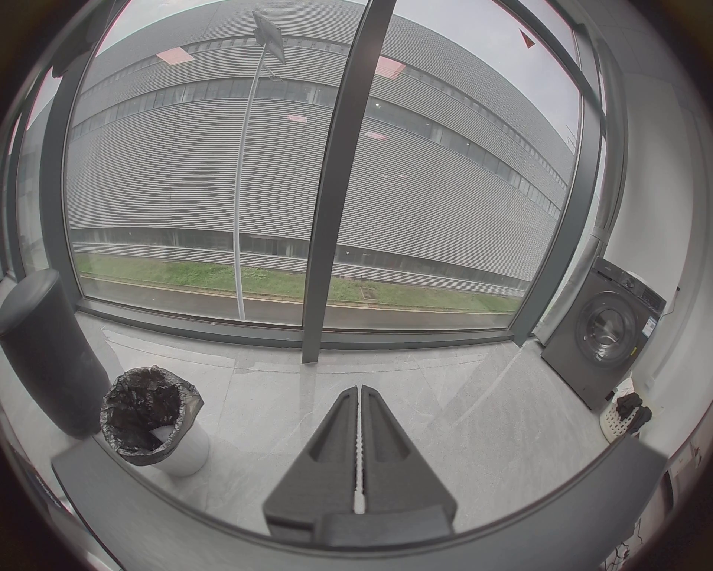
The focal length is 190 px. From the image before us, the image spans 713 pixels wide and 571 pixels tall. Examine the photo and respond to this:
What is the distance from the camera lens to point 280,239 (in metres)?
0.666

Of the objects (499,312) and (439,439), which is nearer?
(439,439)

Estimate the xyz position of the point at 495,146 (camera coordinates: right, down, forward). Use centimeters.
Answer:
(60.7, -60.2, 59.8)

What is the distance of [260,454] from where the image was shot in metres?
0.403

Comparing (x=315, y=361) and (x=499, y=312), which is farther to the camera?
(x=499, y=312)

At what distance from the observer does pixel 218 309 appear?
2.421ft

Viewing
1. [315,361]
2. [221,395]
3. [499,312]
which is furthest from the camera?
[499,312]

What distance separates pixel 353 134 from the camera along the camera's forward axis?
0.402m

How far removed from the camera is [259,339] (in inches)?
29.14

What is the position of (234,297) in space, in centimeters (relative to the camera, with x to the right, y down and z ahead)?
(-50.5, 4.4, 73.1)

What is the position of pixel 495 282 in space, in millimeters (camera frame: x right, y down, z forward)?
(813, -25, 963)

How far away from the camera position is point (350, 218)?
66.9cm

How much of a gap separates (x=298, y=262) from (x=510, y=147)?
107.3 centimetres

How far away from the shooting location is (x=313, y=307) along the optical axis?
2.039 ft

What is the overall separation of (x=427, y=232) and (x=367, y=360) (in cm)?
60.3

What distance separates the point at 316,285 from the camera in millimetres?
586

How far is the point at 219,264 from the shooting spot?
0.656 meters

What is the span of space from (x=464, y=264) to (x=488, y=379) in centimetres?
61.3

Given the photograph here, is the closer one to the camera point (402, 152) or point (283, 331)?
point (402, 152)

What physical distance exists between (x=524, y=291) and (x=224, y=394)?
5.750 feet

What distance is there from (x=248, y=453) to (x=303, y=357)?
39.6cm

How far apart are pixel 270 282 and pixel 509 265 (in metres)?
1.248

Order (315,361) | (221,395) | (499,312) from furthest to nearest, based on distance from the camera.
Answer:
(499,312)
(315,361)
(221,395)
